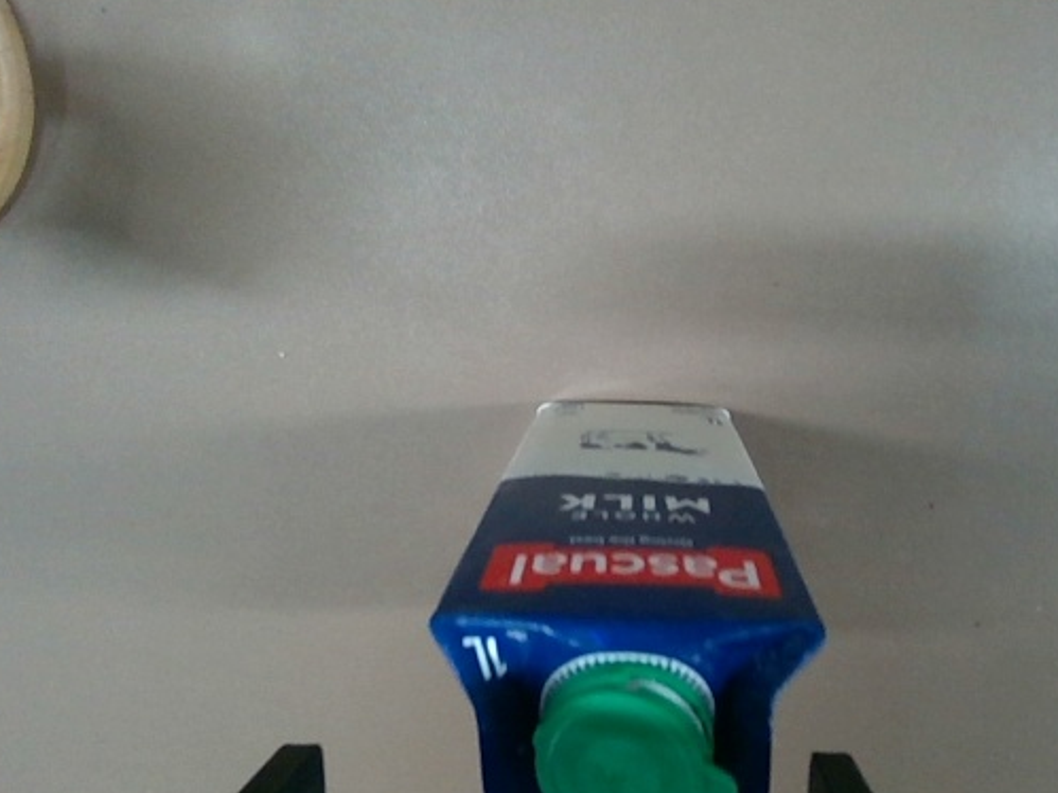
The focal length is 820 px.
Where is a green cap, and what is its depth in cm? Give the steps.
Pixel: (628, 779)
Edges: (534, 741), (715, 766)
Apparent span = sqrt((715 - 534)**2 + (766 - 741)**2) = 183 px
Real span ~ 3.0 cm
Depth = focal length * real span / apparent span = 820 * 3.0 / 183 = 13.4 cm
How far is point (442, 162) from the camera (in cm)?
29.9
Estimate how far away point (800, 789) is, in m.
0.374
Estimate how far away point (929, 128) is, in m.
0.293
